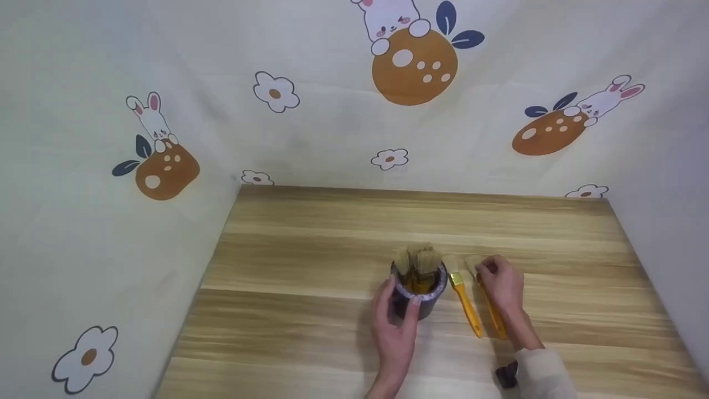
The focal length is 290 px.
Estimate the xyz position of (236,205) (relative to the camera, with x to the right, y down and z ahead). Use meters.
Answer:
(-0.337, 0.023, 0.793)

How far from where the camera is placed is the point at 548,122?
0.56 m

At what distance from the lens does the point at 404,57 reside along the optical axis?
1.435ft

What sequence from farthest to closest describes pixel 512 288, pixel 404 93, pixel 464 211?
pixel 464 211 > pixel 512 288 > pixel 404 93

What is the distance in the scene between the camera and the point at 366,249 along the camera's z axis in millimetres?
706

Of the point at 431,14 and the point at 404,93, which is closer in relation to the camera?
the point at 431,14

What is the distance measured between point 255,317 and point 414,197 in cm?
48.1

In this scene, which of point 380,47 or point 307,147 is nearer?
point 380,47

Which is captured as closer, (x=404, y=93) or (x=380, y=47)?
(x=380, y=47)

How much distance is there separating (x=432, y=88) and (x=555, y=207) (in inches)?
20.48

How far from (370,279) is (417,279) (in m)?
0.17

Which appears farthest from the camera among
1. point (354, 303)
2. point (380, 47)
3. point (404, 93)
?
point (354, 303)

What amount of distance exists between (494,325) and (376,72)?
536 millimetres

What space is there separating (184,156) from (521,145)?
687 mm

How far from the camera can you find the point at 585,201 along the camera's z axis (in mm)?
761

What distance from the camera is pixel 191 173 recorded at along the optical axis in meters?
0.59

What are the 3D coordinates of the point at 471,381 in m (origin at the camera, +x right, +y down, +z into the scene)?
(0.206, 0.335, 0.530)

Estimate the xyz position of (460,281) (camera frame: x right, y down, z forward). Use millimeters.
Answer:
(226, 185, 644)

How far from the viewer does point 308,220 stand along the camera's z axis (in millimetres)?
752

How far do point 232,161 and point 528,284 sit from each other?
754 mm

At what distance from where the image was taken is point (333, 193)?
31.52 inches

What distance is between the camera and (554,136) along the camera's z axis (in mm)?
590

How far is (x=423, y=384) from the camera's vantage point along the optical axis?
1.719ft
